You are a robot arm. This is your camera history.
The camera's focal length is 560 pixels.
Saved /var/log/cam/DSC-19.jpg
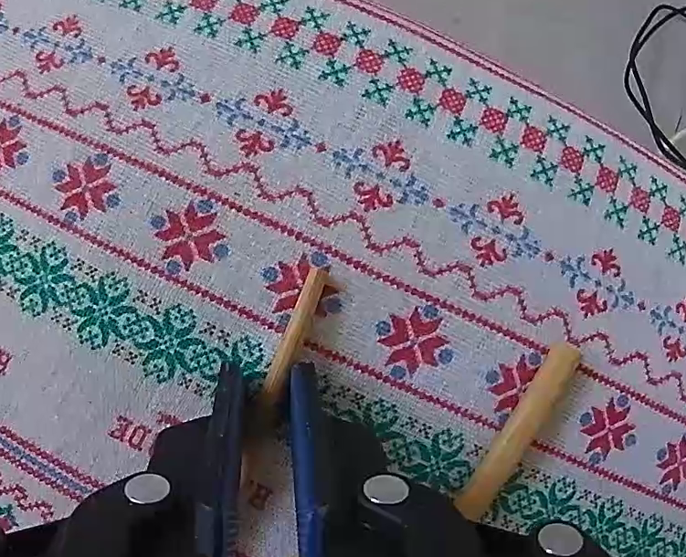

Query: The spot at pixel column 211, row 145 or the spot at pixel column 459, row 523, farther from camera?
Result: The spot at pixel column 211, row 145.
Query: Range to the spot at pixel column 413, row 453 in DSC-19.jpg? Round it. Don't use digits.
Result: Five inches.
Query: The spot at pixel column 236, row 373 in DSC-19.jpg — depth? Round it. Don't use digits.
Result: Five inches.
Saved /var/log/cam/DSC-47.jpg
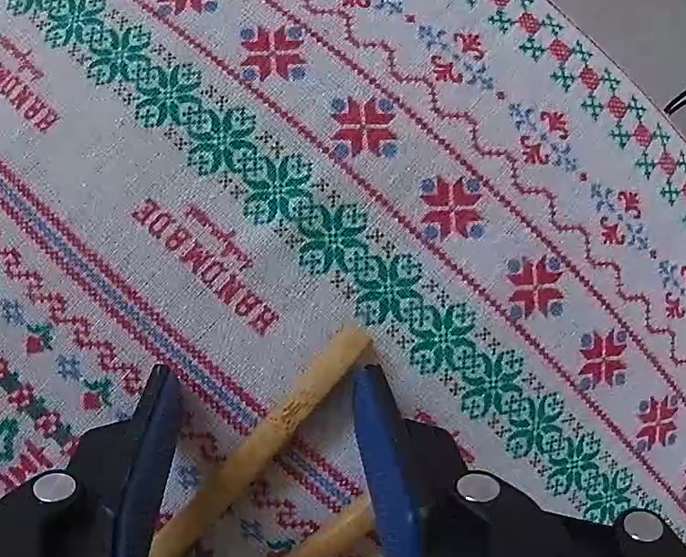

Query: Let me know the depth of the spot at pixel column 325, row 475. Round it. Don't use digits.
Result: Five inches.
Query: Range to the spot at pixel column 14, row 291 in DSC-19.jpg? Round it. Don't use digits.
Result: Five inches.
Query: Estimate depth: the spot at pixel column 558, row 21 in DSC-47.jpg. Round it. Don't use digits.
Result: Six inches.
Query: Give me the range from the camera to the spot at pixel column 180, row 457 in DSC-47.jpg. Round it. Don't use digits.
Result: Five inches.
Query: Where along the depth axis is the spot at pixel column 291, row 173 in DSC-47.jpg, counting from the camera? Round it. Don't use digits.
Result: Five inches.
